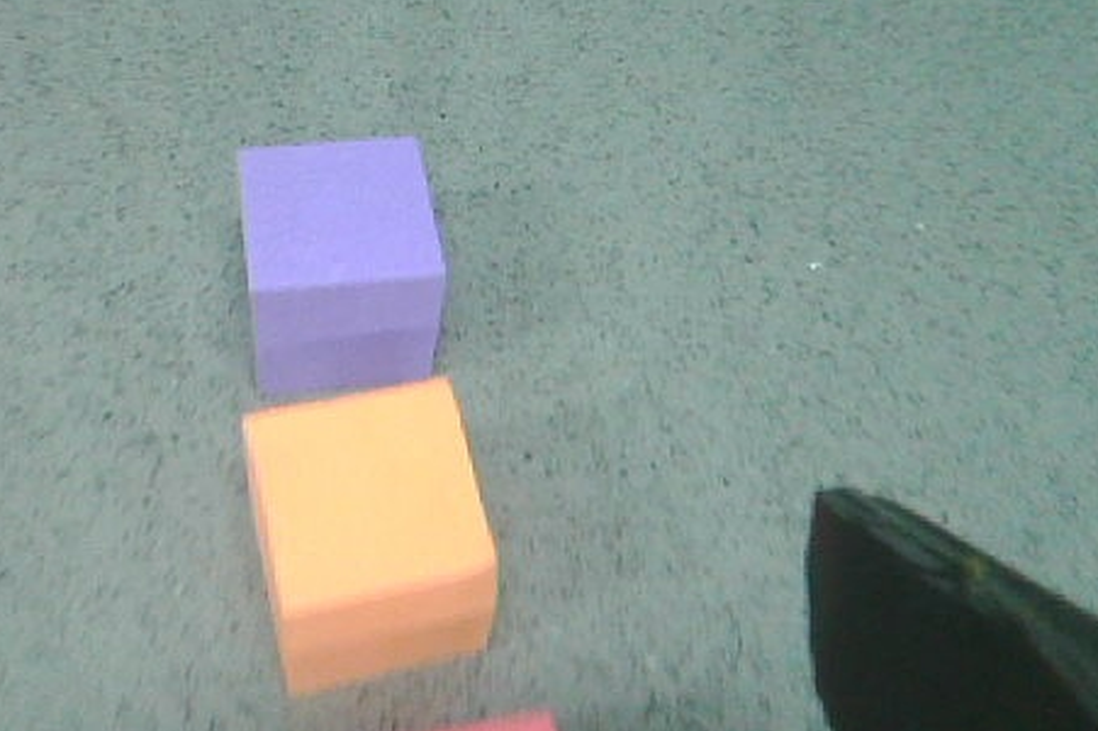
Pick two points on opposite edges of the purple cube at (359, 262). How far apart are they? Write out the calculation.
Actual span: about 5.9 cm
Opposite edges: (250, 273), (441, 255)
Span in pixels = sqrt((441 - 250)^2 + (273 - 255)^2) = 192 px
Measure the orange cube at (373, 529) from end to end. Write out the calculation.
Actual span: about 7.8 cm
Opposite edges: (349, 396), (399, 666)
Span in pixels = sqrt((399 - 349)^2 + (666 - 396)^2) = 275 px
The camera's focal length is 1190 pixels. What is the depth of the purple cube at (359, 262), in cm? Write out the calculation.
Depth = focal length * actual span / span in pixels = 1190 * 5.9 / 192 = 36.6 cm
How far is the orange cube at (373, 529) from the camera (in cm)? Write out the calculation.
Depth = focal length * actual span / span in pixels = 1190 * 7.8 / 275 = 33.8 cm
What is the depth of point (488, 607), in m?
0.325
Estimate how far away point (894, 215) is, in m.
0.464
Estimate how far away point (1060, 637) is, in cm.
7.2
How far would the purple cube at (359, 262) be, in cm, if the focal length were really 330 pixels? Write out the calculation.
Depth = focal length * actual span / span in pixels = 330 * 5.9 / 192 = 10.1 cm
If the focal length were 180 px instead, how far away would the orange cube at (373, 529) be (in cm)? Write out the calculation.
Depth = focal length * actual span / span in pixels = 180 * 7.8 / 275 = 5.1 cm
